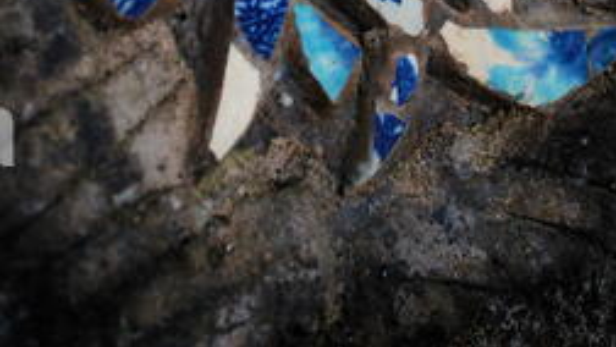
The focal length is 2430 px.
In this picture, how far from the camera is the white ceramic shard seen at (235, 103)?

About 0.805 m from the camera.

Ignore everything else; how wide is the turquoise glazed shard seen at (326, 52)?

Maybe 0.016 m.

How far does the camera sit from the turquoise glazed shard seen at (326, 52)?

0.820 m or so.

